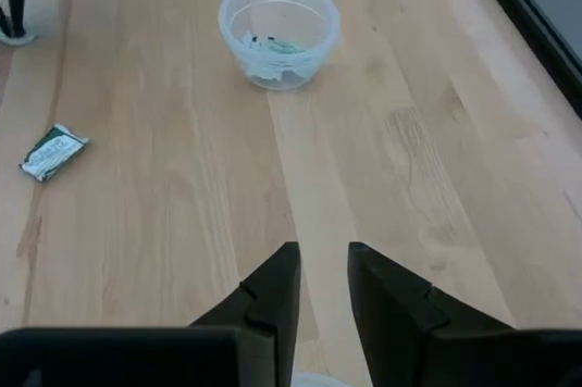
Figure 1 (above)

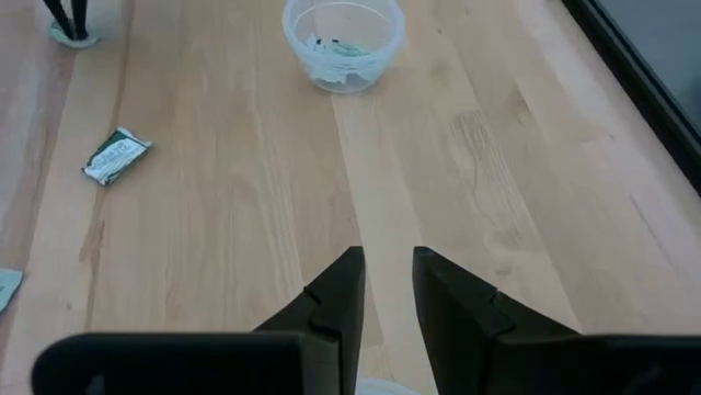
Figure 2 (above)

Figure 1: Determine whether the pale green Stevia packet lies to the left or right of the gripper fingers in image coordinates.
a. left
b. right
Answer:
a. left
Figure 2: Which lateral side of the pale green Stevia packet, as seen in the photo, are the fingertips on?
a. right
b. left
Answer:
a. right
